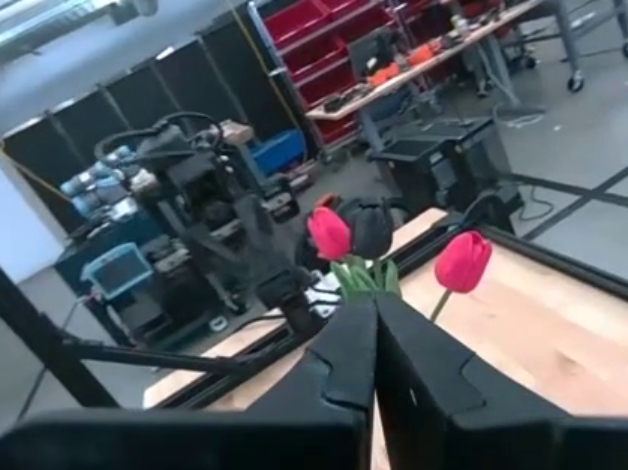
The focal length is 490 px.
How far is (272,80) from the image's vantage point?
15.209 feet

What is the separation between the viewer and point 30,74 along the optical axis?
179.17 inches

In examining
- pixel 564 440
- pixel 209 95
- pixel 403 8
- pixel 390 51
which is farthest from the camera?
pixel 209 95

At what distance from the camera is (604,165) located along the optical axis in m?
2.504

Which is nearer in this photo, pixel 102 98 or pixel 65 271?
pixel 65 271

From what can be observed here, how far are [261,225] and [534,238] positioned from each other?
6.622ft

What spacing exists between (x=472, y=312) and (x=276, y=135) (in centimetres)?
413.4

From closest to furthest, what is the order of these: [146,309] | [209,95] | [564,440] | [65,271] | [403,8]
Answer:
[564,440] → [65,271] → [146,309] → [403,8] → [209,95]

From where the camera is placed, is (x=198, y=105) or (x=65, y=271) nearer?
(x=65, y=271)

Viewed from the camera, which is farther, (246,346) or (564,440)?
(246,346)

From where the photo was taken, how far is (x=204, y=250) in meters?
0.560

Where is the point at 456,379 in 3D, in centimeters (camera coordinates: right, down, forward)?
(1.9, 2.0, 6.6)

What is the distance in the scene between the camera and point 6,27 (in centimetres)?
438.0

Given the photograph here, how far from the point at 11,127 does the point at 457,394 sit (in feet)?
17.919

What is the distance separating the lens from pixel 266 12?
4.283 m

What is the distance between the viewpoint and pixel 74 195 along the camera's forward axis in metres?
2.687

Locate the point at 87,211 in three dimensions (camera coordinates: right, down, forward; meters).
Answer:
(-1.263, -0.130, 2.748)

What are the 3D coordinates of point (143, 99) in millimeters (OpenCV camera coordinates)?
(-1584, -1260, 4528)

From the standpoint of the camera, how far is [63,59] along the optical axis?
4.540m

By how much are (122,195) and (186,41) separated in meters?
2.405

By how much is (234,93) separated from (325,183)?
1318 millimetres

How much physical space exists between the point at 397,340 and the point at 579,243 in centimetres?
231.0

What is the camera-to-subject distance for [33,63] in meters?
4.532
